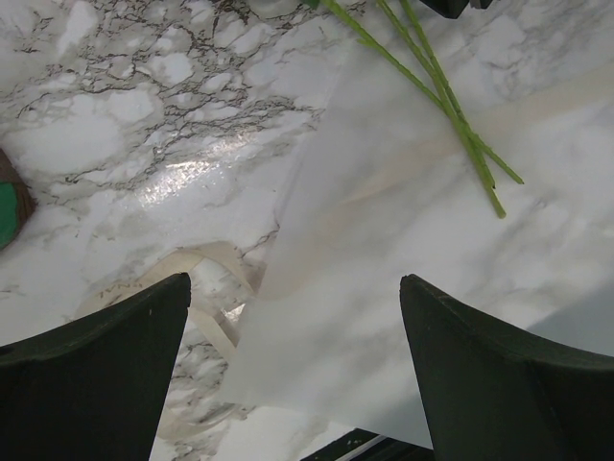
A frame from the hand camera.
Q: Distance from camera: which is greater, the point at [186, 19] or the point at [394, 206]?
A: point at [394, 206]
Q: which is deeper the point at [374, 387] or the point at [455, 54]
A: point at [374, 387]
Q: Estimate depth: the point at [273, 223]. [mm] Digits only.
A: 317
